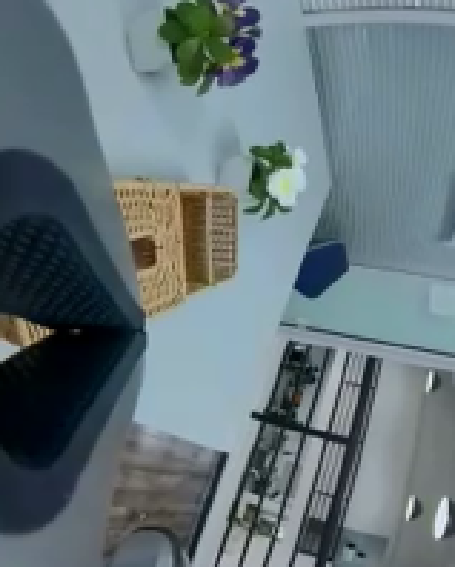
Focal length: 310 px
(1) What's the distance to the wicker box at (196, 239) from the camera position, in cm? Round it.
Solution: 40
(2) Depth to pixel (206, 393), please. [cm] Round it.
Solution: 58
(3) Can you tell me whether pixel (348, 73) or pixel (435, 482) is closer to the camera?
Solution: pixel (348, 73)
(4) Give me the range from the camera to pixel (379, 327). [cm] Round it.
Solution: 204
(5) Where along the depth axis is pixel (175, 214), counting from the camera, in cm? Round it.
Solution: 32
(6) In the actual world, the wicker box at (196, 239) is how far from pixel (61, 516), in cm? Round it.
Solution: 37
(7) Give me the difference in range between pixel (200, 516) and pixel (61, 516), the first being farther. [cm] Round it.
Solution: 208
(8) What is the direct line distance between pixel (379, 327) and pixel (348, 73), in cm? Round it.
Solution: 171
